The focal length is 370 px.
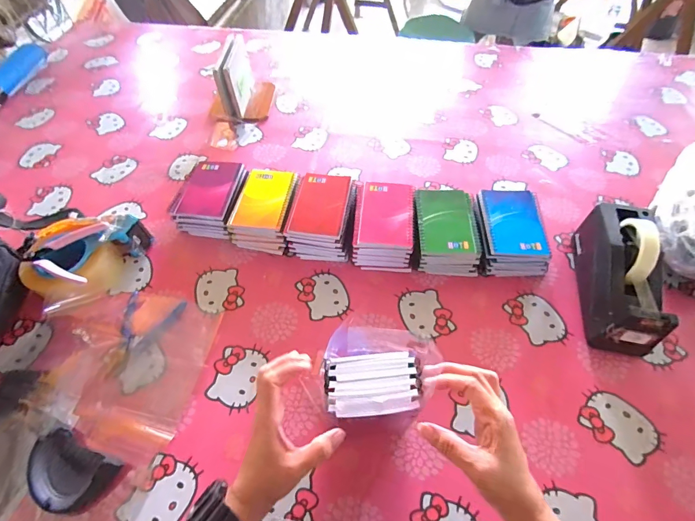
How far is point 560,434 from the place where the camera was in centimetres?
45.4

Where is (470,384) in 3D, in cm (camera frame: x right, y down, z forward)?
(11.0, 11.1, 32.9)

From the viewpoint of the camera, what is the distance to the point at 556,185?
71.1 cm

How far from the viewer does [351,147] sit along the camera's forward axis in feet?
2.52

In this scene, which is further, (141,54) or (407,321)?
(141,54)

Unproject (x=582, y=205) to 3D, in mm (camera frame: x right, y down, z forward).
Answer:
(434, -101, 677)

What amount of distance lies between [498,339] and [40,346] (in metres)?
0.65

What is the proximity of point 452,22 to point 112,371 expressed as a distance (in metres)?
1.90

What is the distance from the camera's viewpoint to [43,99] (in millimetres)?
891

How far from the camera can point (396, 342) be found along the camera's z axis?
39.3 cm

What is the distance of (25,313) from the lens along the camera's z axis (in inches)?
21.11

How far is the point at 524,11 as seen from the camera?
59.56 inches

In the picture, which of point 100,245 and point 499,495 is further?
point 100,245

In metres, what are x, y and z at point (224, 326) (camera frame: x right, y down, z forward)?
(-0.181, 0.096, 0.536)

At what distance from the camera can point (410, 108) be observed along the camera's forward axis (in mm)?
855

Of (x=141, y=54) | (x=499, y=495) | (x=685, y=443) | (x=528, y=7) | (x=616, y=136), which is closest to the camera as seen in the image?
(x=499, y=495)

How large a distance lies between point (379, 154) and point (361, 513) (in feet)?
2.00

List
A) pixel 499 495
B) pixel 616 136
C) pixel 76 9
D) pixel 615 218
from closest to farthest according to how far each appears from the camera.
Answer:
pixel 499 495 < pixel 615 218 < pixel 616 136 < pixel 76 9

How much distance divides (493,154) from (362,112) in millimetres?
304

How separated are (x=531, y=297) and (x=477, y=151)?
0.35m

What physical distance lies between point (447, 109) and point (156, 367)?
2.589 ft

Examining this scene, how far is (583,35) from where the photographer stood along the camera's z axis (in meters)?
2.04

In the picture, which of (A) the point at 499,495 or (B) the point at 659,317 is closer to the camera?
(A) the point at 499,495
